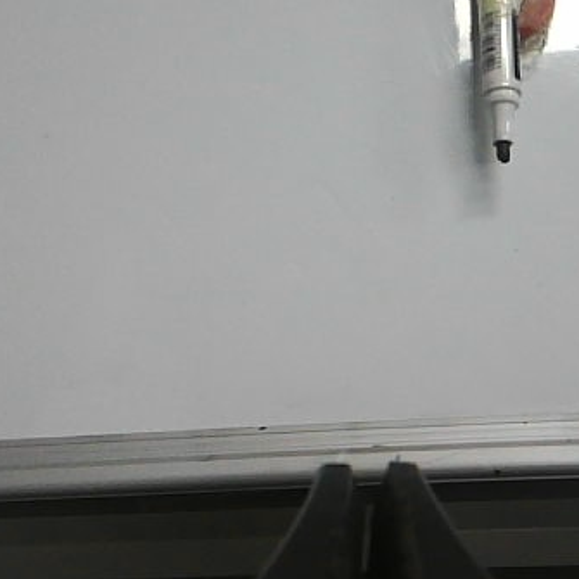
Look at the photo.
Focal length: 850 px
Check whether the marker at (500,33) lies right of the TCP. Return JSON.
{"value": true}

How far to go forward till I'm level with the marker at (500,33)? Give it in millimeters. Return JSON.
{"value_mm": 225}

